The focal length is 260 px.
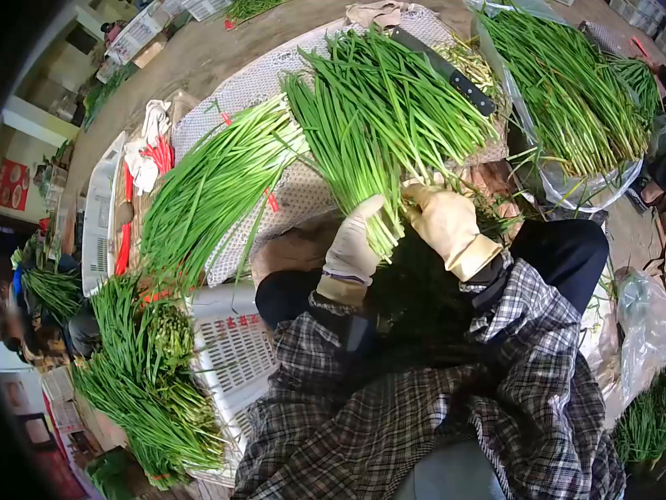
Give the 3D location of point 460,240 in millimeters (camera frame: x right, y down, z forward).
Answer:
(154, -12, 284)

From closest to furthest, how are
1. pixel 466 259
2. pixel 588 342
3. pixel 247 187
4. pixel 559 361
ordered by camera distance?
pixel 559 361 < pixel 466 259 < pixel 247 187 < pixel 588 342

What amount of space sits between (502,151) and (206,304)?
0.729 m

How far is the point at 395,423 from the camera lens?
0.681ft

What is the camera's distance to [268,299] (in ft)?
1.342

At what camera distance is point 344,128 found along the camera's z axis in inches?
15.76

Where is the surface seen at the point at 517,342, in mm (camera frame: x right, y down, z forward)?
(209, 109, 225)

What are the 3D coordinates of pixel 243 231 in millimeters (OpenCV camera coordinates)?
(-169, -35, 459)

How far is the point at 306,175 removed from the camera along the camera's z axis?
1.419ft

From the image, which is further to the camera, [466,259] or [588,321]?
[588,321]

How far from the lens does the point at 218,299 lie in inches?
23.97

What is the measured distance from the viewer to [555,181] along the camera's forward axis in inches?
15.91

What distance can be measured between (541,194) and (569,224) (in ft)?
1.360

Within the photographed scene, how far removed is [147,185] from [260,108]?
44.5cm

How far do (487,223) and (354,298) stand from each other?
20.10 inches

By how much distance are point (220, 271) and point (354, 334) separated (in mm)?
332

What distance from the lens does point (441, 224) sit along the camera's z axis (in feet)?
0.974

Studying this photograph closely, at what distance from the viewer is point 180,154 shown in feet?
1.813

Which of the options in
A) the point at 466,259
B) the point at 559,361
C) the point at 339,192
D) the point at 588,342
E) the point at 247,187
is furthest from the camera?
the point at 588,342

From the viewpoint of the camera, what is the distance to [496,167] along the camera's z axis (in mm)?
597

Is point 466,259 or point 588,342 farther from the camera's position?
point 588,342

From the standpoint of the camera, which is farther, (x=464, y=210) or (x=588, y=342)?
(x=588, y=342)

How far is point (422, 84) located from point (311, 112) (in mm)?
206
